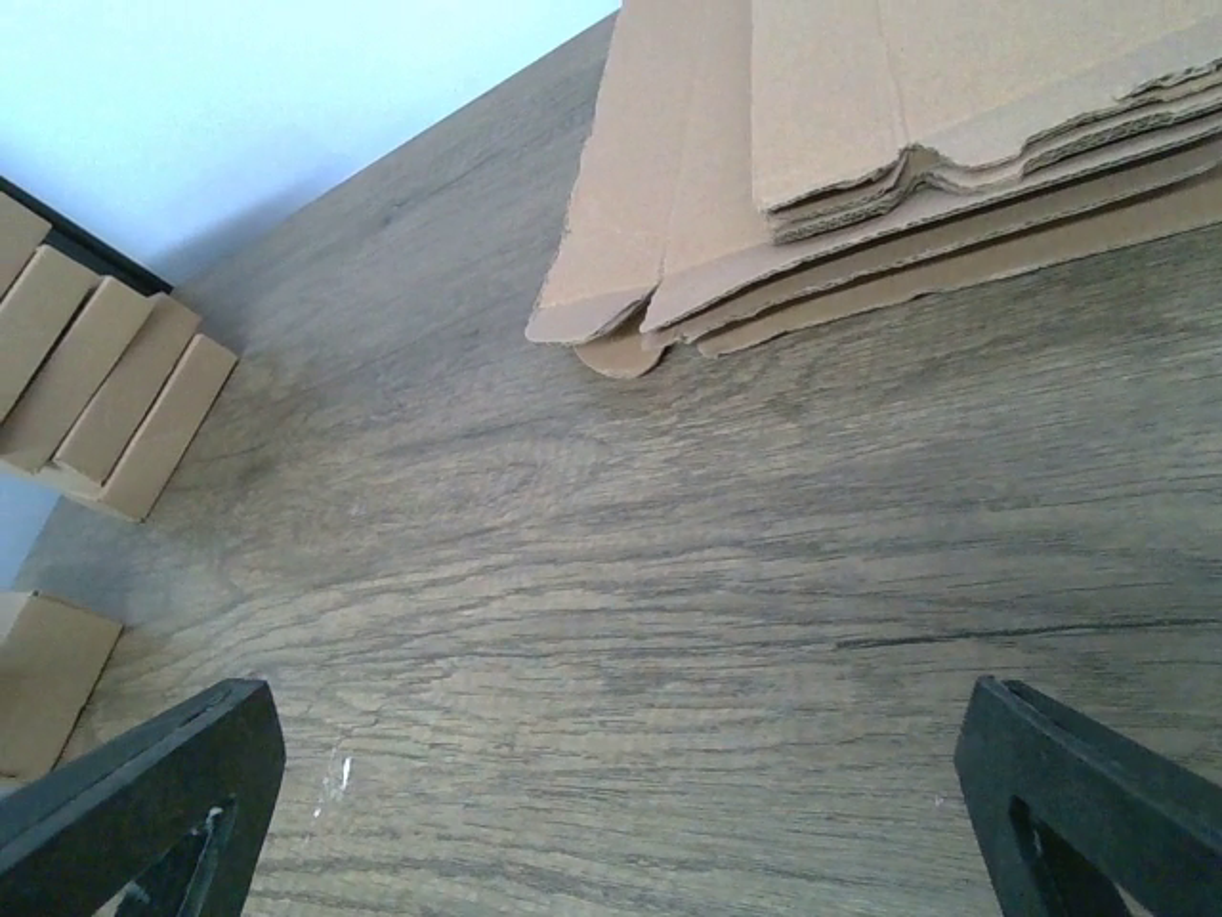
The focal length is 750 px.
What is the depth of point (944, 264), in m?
0.205
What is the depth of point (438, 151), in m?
0.512
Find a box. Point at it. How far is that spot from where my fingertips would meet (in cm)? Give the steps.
Where the fingertips would meet: at (619, 727), depth: about 9.5 cm
Box: at (58, 644), depth: about 42.1 cm
Ahead = object depth - fingertip depth = 42.1 - 9.5 = 32.6 cm
Right of the fingertips: about -31.5 cm
Down from the fingertips: about 7.2 cm
Distance = sqrt(ahead^2 + right^2 + down^2) = sqrt(32.6^2 + (-31.5)^2 + 7.2^2) = 45.9 cm
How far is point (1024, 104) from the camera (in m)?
0.202
